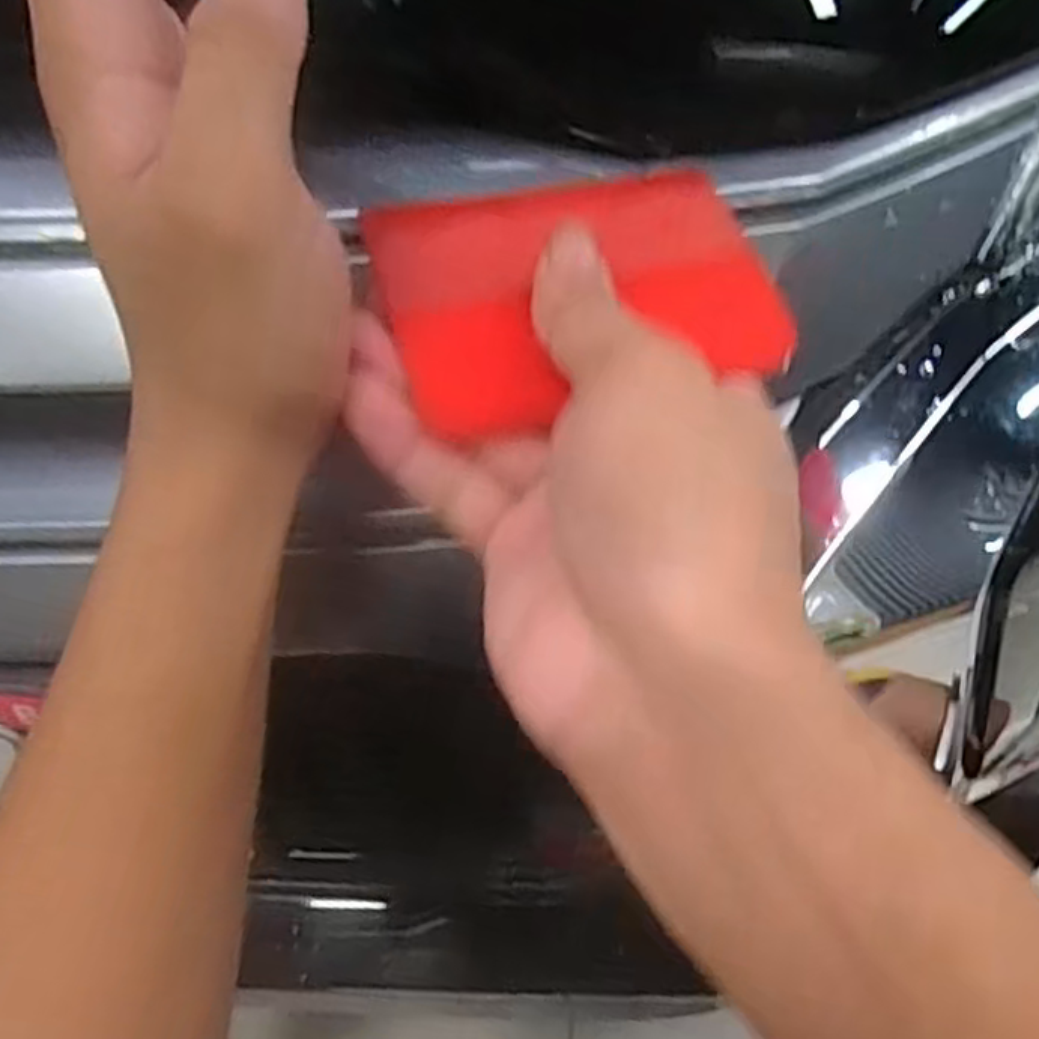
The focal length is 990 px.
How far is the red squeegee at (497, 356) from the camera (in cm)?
26.9
